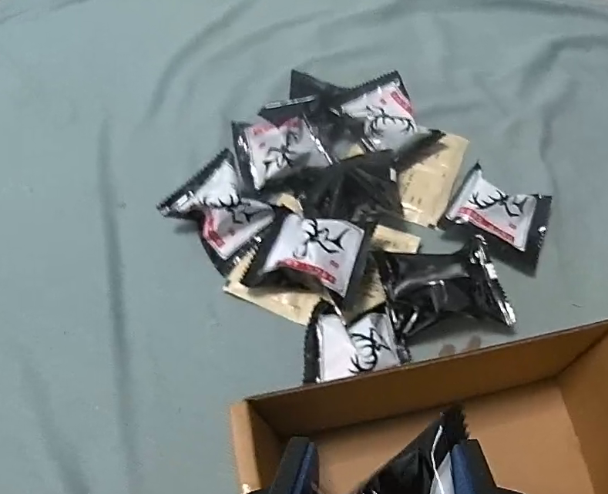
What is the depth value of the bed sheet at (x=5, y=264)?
0.303 meters
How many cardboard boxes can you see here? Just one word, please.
One
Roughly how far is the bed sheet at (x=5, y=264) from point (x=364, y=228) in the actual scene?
0.258 meters
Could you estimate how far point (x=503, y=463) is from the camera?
0.205 meters
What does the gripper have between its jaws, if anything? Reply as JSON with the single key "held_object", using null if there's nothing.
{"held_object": "black and white packet"}
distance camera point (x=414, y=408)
0.219 meters
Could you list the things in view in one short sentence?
There are black and white packets with an antler design, some tan packets, a cardboard box, a grey-green cloth and the gripper's jaws.
